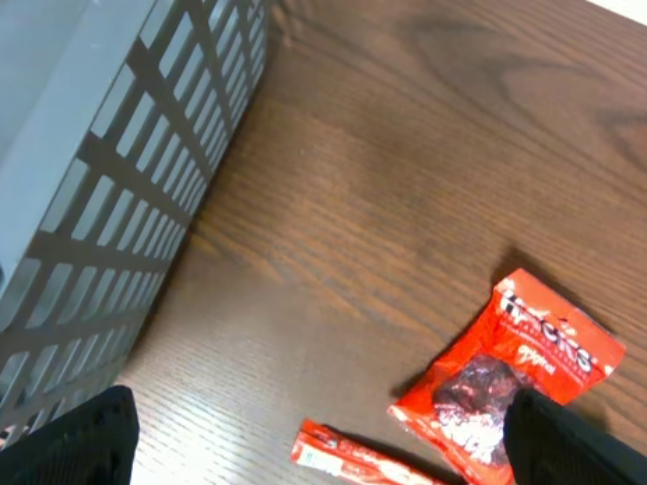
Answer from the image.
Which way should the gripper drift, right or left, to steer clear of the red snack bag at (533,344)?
left
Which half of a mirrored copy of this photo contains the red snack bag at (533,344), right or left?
left
